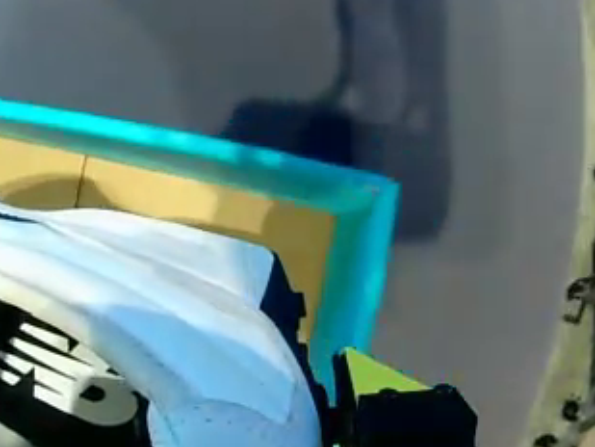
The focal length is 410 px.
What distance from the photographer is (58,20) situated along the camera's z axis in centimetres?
30.8

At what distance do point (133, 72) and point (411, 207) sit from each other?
0.26 m

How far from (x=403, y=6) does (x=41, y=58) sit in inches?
13.53

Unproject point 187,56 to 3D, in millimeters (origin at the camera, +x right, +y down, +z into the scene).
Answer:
(-93, -139, 314)

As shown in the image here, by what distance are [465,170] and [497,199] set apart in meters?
0.04

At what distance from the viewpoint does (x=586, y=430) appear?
1.07m

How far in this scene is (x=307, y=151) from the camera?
319 mm

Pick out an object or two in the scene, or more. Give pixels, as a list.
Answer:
- shoebox [359,232]

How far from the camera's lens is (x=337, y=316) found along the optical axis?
23.0 centimetres

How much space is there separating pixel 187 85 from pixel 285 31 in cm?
9.5

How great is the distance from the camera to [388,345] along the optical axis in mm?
323

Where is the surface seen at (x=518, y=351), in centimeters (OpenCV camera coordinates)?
(20.5, 12.3, 32.8)

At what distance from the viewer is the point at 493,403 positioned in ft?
1.08

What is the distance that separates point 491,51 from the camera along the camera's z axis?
0.33 metres

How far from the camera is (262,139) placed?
0.32 metres
